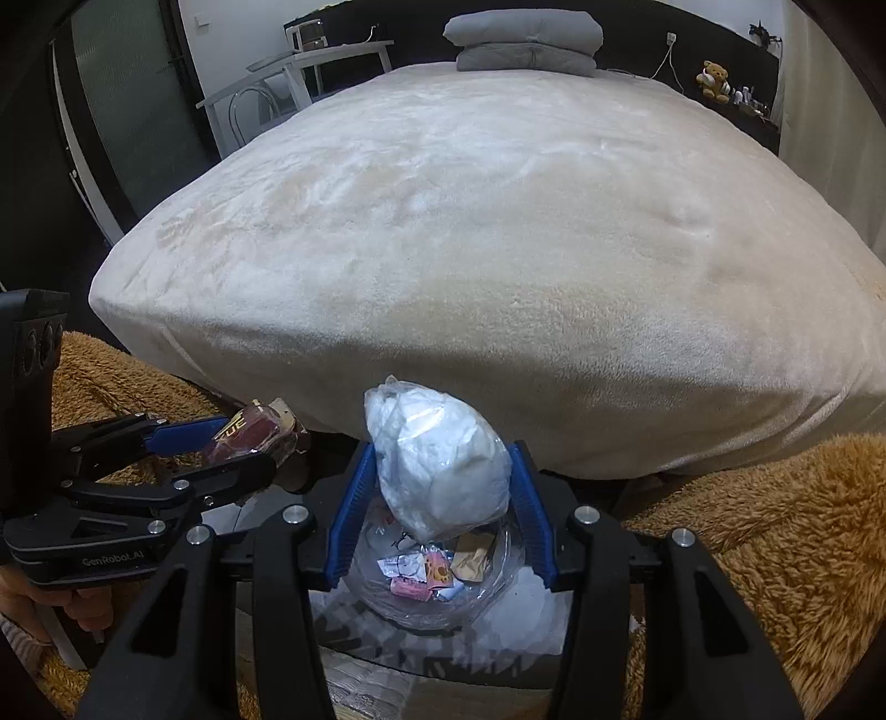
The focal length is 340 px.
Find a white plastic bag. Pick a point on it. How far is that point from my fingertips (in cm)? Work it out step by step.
Where the fingertips would meet: pixel (440, 461), depth ≈ 12.9 cm
White plastic bag: pixel (444, 466), depth ≈ 9.2 cm
Forward = object depth - fingertip depth = 9.2 - 12.9 = -3.7 cm
Right of the fingertips ≈ 0.1 cm
Down from the fingertips ≈ -0.9 cm
Total distance = √(forward² + right² + down²) = √((-3.7)² + 0.1² + (-0.9)²) = 3.8 cm
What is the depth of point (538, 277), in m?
0.204
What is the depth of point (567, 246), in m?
0.210
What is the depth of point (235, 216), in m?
0.298
